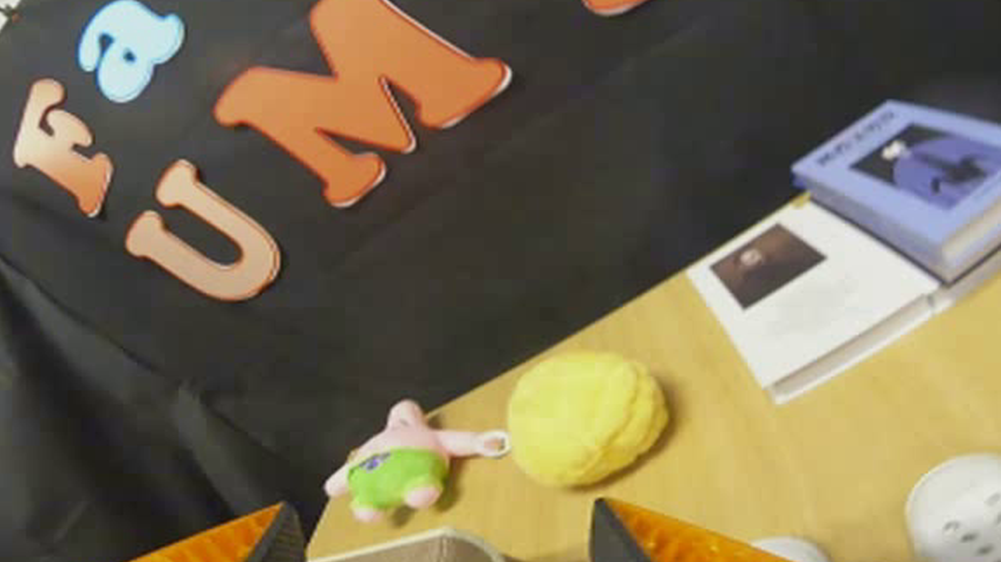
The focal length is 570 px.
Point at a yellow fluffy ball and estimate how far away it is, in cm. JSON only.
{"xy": [587, 411], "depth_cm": 44.5}
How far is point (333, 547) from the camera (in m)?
0.76
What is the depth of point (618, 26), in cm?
59.2
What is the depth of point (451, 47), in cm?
64.5
